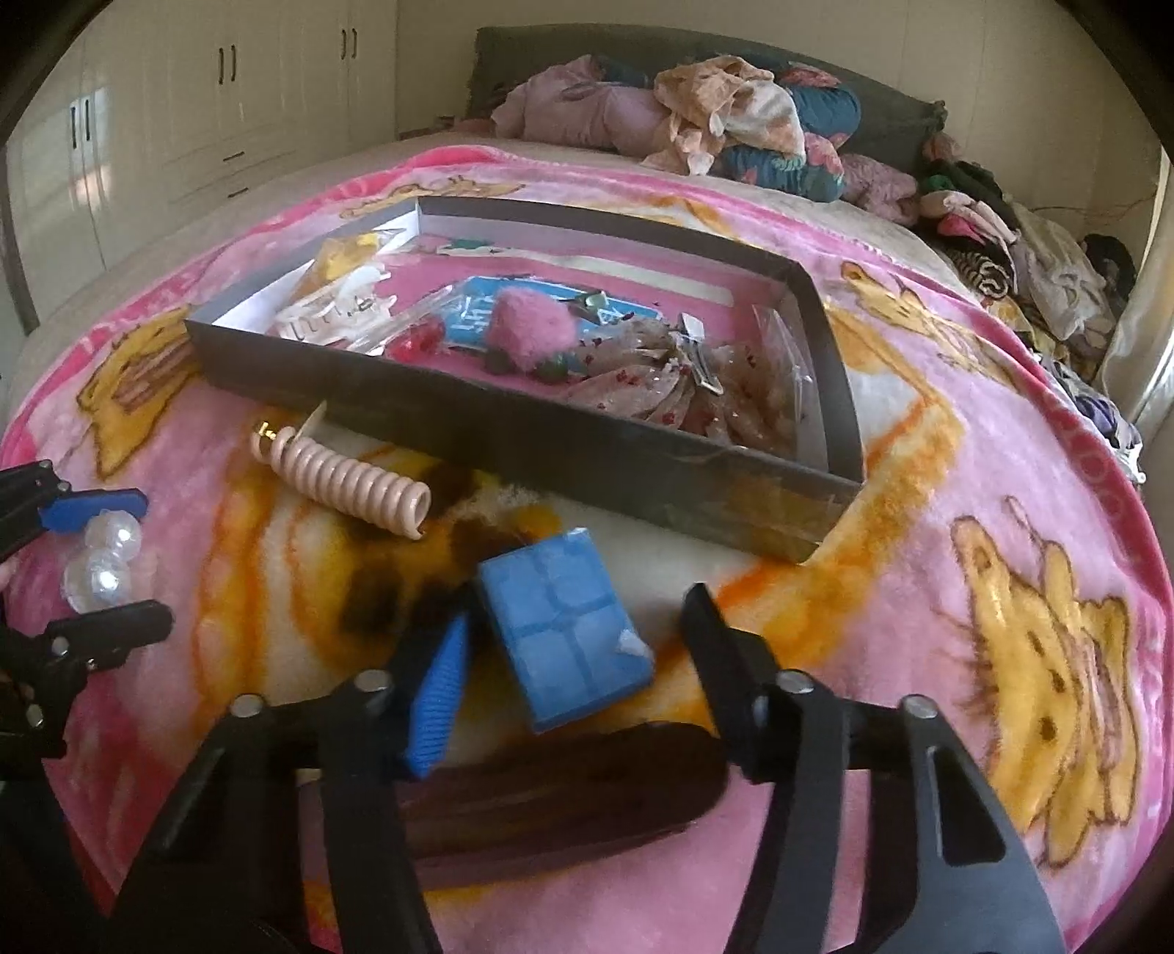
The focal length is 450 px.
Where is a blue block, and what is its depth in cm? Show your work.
Location: (572, 643)
Opposite edges: (506, 650), (622, 606)
Span in pixels = √((622 − 506)² + (650 − 606)²) = 124 px
Real span ≈ 2.8 cm
Distance from the camera = focal length × real span / span in pixels = 450 × 2.8 / 124 = 10.2 cm
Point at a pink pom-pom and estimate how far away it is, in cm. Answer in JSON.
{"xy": [532, 326], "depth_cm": 16.9}
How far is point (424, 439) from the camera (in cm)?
14.8
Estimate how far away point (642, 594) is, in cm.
12.6
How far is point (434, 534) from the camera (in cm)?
13.2
